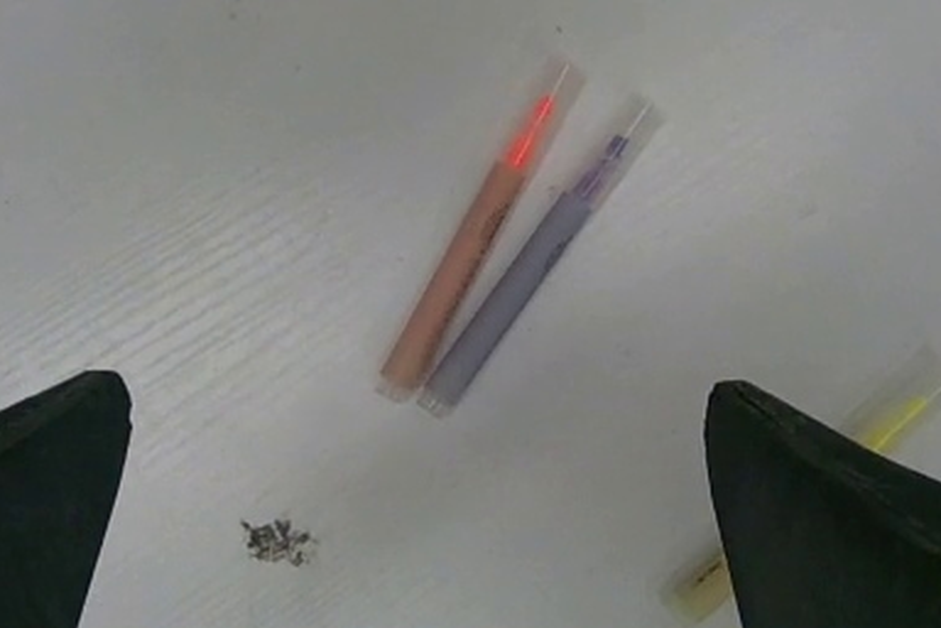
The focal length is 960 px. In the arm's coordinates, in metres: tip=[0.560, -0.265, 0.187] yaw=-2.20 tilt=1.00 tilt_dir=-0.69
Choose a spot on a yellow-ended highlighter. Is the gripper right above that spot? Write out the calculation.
Yellow-ended highlighter: pixel (905, 401)
Spot straight below the gripper: (383, 397)
Gap right in the image ≈ 0.170 m
Gap up in the image ≈ 0.000 m
Image right, in the arm's axes = (cos(yaw), sin(yaw)) = (cos(-2.20), sin(-2.20)) = (-0.589, -0.808)
Image up, in the arm's axes = (-sin(yaw), cos(yaw)) = (0.808, -0.589)
Move = gap right · image right + gap up · image up = 0.170 · (-0.589, -0.808) + 0.000 · (0.808, -0.589) = (-0.100, -0.137) m
New position = tip + move = (0.560, -0.265) + (-0.100, -0.137) = (0.460, -0.402) m
Distance to move = √((-0.100)² + (-0.137)²) = 0.170 m
Lined up (within 0.02 m)? 0.170 ≥ 0.02, so no
